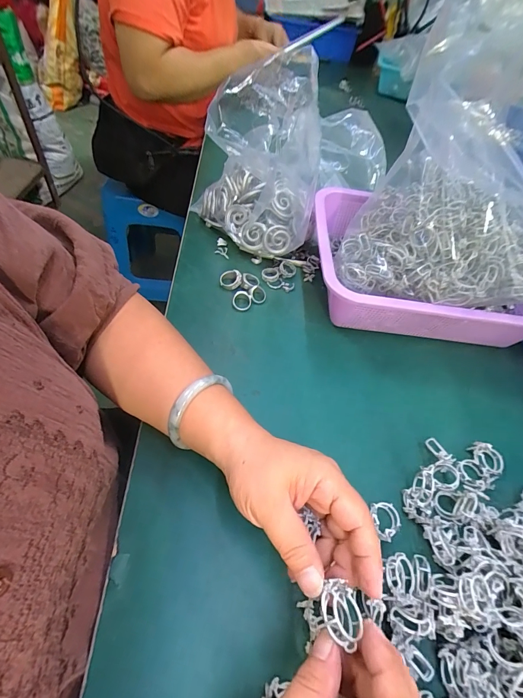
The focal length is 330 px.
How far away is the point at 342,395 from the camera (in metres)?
0.365

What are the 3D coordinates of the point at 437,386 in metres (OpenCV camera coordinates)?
(0.209, 0.045, 0.397)

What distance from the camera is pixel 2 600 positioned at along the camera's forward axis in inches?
5.99

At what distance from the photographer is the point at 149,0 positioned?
21.60 inches

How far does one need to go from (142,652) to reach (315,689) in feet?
0.405

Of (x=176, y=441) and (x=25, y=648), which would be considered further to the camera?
(x=176, y=441)

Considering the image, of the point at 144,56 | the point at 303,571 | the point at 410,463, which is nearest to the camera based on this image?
the point at 303,571

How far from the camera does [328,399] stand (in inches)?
14.22

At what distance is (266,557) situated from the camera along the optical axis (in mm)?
262

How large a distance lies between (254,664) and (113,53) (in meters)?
0.992

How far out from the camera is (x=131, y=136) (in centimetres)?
74.7

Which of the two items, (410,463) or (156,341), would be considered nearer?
(156,341)

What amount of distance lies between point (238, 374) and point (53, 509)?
209 mm

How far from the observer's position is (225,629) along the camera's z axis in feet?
0.768

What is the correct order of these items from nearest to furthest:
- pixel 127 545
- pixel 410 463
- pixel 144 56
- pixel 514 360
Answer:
pixel 127 545, pixel 410 463, pixel 514 360, pixel 144 56

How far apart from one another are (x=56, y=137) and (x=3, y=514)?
1.787 meters

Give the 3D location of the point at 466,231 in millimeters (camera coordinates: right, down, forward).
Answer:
(212, -122, 346)

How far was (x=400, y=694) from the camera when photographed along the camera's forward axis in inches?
5.82

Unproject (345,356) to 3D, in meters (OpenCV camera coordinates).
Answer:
(0.101, 0.009, 0.397)

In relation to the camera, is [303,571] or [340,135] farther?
[340,135]

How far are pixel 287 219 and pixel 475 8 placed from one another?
128.6 cm

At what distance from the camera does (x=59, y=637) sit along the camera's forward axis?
180 mm

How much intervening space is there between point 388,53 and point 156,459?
111.8cm
